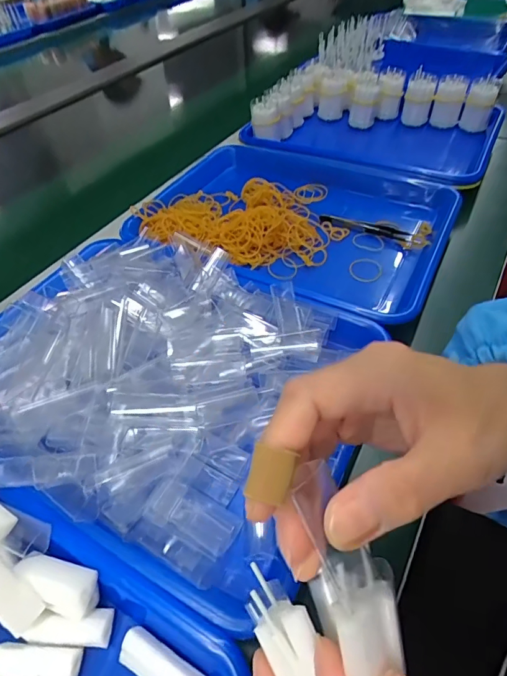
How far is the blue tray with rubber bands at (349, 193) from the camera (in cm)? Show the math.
Edges: (154, 197), (429, 290)
Physical size: about 33.8 cm
Apparent size = sqrt((429 - 154)^2 + (290 - 197)^2) = 290 px
Focal length: about 420 px
Distance = focal length * physical size / apparent size = 420 * 33.8 / 290 = 49.0 cm
